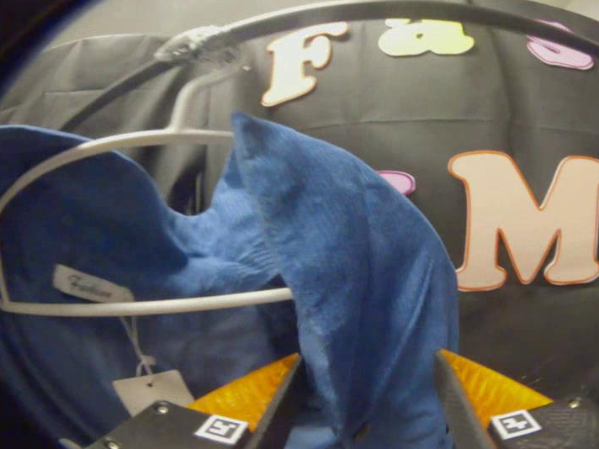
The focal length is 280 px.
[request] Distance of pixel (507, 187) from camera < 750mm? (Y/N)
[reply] Y
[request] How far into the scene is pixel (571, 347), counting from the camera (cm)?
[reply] 29.9cm
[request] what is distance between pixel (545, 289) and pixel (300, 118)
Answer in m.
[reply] 0.729m
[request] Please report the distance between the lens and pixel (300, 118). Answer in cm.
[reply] 64.9cm
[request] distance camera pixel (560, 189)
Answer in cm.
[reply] 33.0cm
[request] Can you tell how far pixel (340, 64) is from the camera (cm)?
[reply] 59.3cm
